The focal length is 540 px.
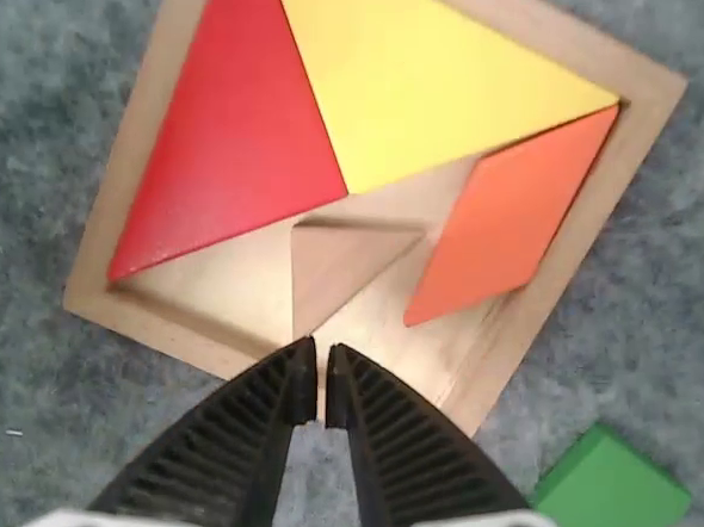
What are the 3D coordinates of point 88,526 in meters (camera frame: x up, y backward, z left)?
(-0.035, -0.071, 0.035)

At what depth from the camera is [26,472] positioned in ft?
0.566

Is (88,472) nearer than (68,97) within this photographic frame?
No

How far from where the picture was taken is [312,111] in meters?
0.131

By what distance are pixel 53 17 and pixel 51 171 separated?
39 mm

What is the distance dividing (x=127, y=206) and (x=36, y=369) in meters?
0.064

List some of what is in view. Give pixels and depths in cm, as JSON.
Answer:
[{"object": "red triangle", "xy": [234, 142], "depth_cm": 13.4}, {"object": "orange parallelogram", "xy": [508, 218], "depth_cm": 13.7}, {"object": "yellow triangle", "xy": [431, 82], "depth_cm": 12.9}, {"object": "small wood-coloured triangle", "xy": [341, 254], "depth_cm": 14.4}, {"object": "green square", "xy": [610, 493], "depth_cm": 15.5}]

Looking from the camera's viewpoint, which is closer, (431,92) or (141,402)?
(431,92)

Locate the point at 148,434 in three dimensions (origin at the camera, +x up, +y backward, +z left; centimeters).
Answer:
(-5.3, -16.7, 6.3)

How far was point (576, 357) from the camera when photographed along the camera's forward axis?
15.5 cm

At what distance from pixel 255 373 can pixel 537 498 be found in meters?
0.103

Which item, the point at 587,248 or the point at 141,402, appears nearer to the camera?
the point at 587,248

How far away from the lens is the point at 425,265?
0.147m

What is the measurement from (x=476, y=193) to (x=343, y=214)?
0.116 feet

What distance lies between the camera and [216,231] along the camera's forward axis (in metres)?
0.140

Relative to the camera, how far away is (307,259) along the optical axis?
14.5cm

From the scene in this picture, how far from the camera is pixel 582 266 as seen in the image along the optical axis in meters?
0.148

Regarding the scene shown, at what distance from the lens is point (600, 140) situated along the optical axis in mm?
130
